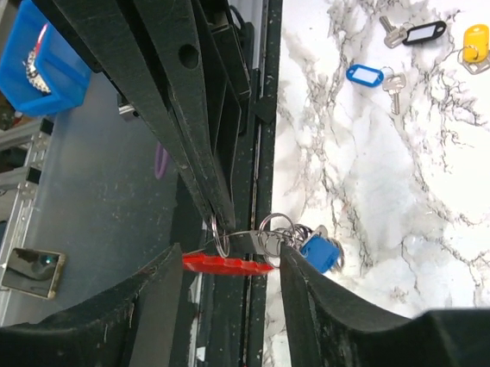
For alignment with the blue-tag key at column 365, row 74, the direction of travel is right.
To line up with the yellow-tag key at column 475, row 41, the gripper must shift right.
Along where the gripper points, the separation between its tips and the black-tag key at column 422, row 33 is 32 cm.
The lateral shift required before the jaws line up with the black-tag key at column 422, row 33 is 21 cm right.
